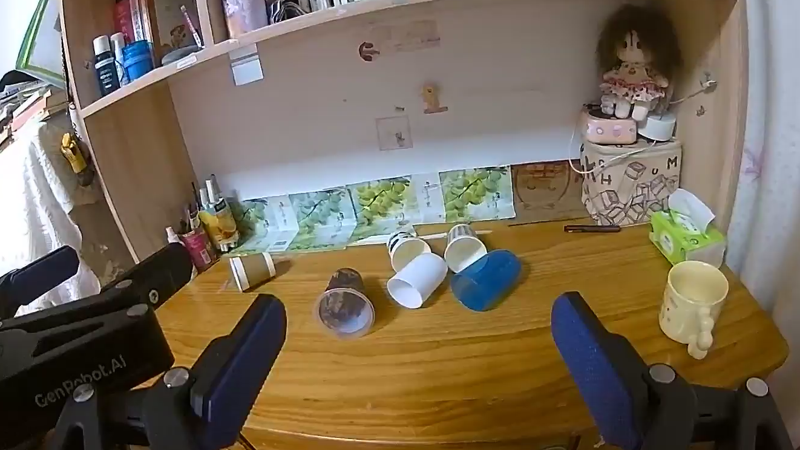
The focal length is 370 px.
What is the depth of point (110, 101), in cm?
47.1
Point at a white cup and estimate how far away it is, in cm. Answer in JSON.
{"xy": [413, 285], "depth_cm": 55.3}
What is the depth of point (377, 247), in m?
0.763
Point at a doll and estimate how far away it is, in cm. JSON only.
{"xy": [638, 52], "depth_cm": 56.2}
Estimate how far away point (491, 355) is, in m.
0.457
